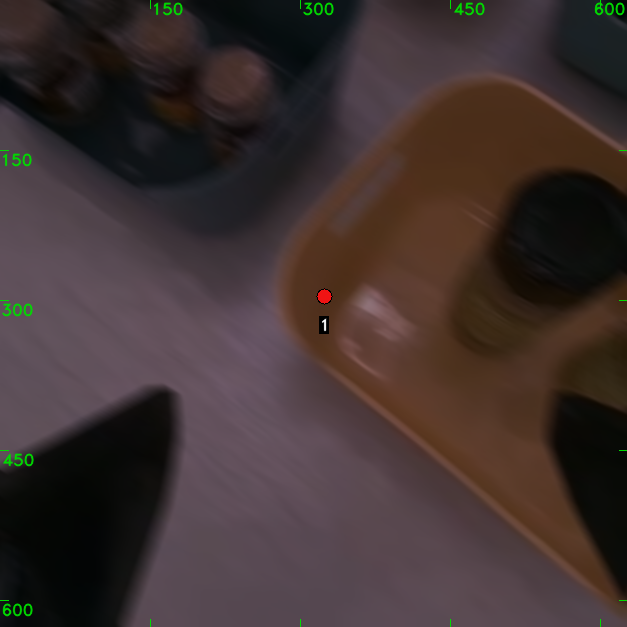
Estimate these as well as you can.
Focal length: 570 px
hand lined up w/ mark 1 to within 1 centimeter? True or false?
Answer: false
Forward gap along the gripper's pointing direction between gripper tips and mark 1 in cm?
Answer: 15.4
